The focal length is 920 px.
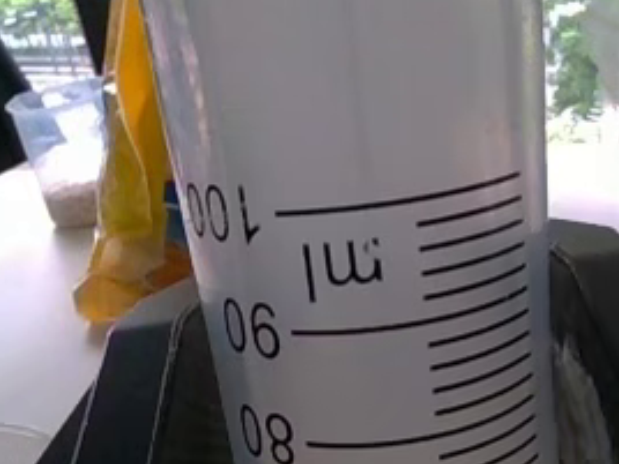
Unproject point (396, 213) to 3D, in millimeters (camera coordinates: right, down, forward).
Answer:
(7, -1, 76)

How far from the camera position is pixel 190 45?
0.255 feet

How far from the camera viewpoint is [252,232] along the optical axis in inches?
3.08

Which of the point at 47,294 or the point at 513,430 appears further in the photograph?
the point at 47,294

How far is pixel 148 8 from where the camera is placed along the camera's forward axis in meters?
0.08

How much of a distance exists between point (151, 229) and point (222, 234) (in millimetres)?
426

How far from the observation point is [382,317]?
0.255 ft

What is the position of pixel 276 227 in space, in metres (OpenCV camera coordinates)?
(-0.003, 0.000, 0.077)

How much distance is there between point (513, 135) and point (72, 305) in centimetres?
48.5

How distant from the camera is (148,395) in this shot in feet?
0.25

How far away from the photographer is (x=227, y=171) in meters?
0.08

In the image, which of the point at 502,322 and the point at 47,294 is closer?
the point at 502,322

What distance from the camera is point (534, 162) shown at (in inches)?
3.19

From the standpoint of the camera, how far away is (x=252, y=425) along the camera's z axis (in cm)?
8.5

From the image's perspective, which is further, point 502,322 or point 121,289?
point 121,289

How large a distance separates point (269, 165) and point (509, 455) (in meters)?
0.04

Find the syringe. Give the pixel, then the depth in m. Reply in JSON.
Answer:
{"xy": [356, 232], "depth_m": 0.076}
